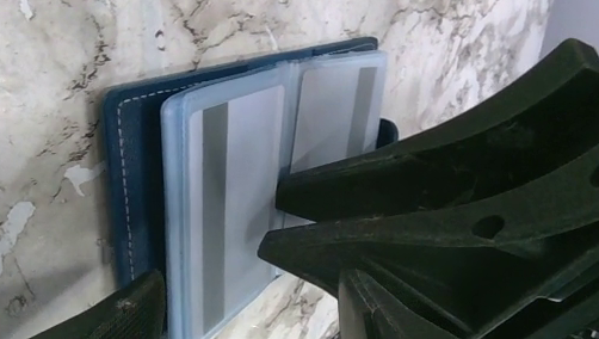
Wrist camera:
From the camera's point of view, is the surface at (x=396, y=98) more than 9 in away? yes
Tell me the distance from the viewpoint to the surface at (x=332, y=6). 22.2 cm
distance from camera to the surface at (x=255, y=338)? 24.7 cm
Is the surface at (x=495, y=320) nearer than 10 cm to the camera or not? no
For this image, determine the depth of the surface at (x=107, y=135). 13.8 cm
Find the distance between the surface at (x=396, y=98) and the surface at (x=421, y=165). 12.3 cm
